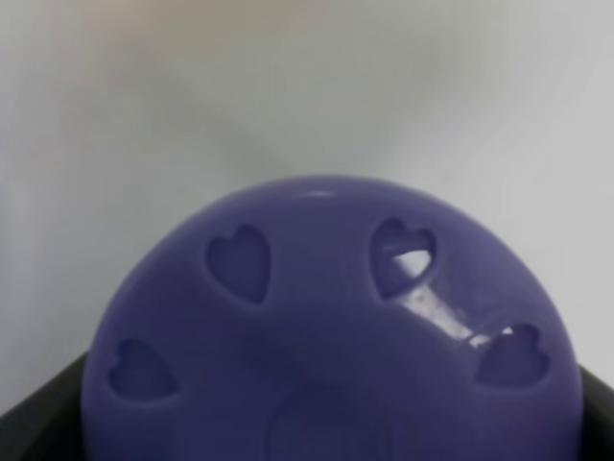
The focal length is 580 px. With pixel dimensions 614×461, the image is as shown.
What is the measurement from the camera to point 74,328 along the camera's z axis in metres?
0.203

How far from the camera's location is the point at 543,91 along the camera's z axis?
200 millimetres

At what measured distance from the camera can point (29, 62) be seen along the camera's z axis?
0.198m

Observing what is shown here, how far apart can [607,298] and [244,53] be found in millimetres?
152

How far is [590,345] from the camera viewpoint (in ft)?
0.673

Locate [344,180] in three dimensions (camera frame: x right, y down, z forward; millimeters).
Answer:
(14, -19, 198)

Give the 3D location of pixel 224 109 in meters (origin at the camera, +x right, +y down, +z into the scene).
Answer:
(-0.028, -0.043, 0.200)

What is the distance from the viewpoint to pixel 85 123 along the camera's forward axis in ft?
0.657

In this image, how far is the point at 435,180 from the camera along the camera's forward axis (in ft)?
0.662

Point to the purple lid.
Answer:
(326, 327)

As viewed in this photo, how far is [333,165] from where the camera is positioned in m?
0.201

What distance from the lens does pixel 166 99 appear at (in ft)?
0.654

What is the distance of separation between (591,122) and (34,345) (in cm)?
20.8

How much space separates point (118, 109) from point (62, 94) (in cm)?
1.9

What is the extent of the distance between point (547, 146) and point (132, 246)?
148 mm
